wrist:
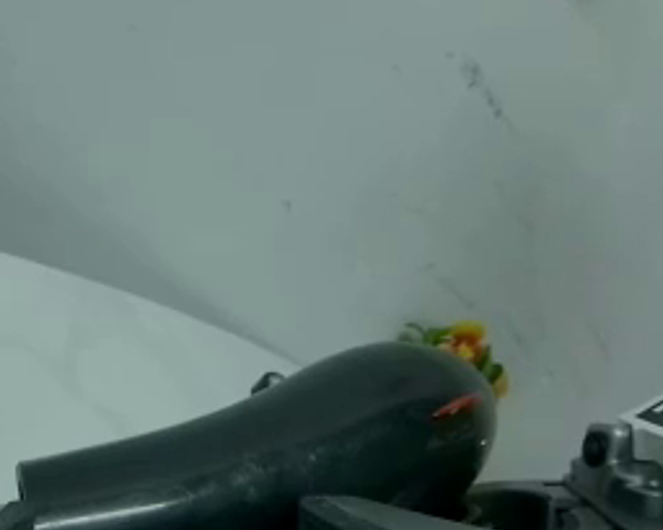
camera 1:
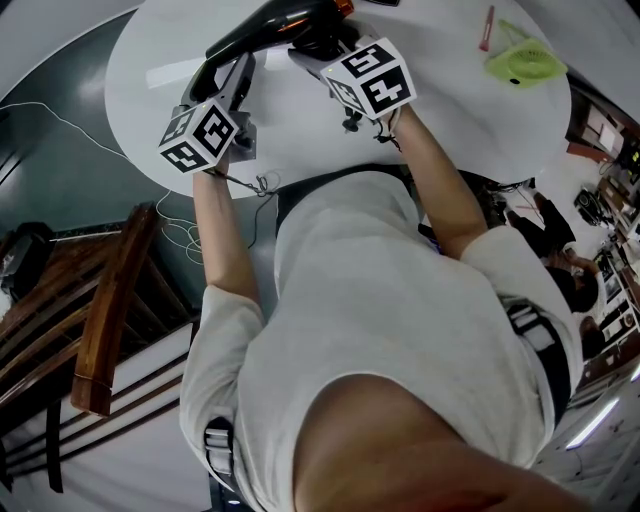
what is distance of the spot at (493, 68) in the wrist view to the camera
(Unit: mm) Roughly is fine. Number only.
349
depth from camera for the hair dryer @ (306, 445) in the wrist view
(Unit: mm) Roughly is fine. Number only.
105
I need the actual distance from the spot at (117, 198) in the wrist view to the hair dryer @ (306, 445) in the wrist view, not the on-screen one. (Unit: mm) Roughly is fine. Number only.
261
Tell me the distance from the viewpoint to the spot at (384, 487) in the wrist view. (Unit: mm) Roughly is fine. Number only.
111
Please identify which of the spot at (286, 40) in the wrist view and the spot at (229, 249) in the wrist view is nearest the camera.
spot at (286, 40) in the wrist view
